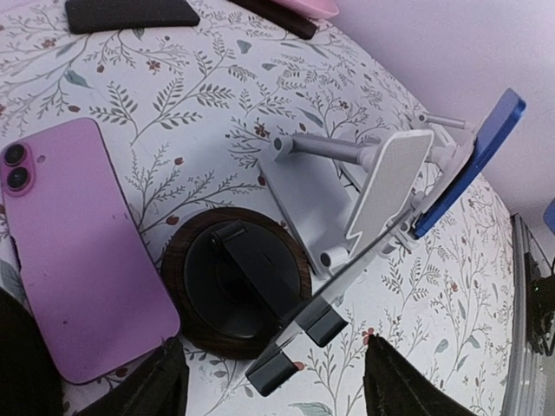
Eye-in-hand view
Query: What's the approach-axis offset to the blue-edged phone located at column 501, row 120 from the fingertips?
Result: Approx. 104 millimeters.
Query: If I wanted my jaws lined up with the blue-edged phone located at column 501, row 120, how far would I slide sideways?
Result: 155 millimeters right.
